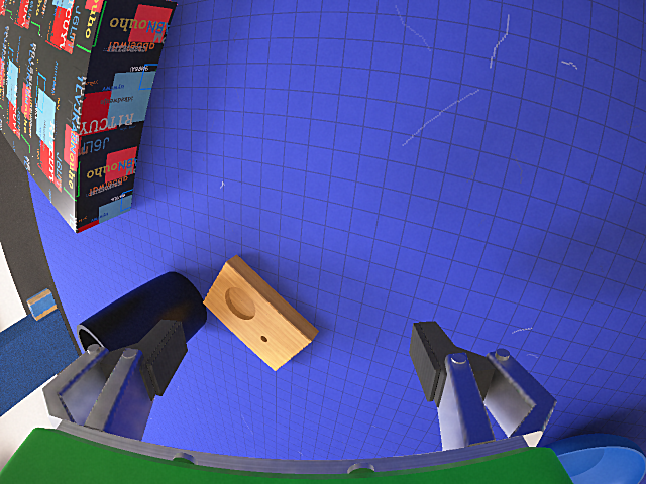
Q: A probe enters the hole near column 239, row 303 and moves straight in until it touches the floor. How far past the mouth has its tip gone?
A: 4mm.
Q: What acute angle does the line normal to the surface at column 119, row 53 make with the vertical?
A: 90 deg.
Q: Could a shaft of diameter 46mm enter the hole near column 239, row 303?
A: No.
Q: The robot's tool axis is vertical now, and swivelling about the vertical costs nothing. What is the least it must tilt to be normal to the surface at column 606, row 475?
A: 32 deg.
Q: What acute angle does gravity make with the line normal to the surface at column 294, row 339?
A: 0 deg.
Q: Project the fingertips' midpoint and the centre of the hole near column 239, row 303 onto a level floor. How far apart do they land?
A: 61mm.
